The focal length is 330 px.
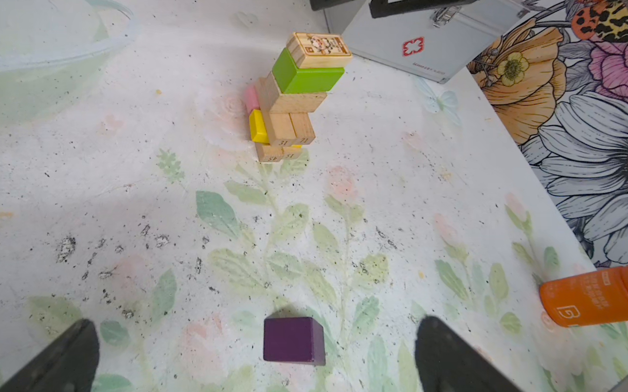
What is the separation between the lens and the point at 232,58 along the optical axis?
392 millimetres

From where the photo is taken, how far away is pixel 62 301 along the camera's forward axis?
21.5 centimetres

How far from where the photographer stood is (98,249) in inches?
9.34

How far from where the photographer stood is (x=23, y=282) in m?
0.205

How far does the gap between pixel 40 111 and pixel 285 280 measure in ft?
0.857

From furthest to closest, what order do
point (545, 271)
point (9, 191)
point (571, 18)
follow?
point (571, 18)
point (545, 271)
point (9, 191)

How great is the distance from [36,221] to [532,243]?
0.626m

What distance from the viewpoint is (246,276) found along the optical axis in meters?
0.297

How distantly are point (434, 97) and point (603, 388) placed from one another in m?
0.418

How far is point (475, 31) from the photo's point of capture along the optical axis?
54.3 centimetres

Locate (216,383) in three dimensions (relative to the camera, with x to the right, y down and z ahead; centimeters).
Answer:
(-7.5, 12.9, 25.3)

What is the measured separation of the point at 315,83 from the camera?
0.313 meters

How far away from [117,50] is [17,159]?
147mm

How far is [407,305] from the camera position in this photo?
0.383 m

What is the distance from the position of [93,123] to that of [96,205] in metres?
0.076

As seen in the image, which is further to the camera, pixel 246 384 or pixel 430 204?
pixel 430 204

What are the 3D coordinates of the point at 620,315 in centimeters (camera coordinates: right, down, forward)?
(33.6, 12.0, 45.3)

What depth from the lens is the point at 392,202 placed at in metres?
0.438

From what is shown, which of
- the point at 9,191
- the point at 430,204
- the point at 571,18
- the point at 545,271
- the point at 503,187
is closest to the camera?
the point at 9,191

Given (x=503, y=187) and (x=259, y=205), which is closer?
(x=259, y=205)

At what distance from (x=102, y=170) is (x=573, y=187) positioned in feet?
2.589

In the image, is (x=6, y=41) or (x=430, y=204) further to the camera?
(x=430, y=204)

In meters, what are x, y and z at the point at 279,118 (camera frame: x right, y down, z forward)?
(-0.037, -0.076, 0.332)
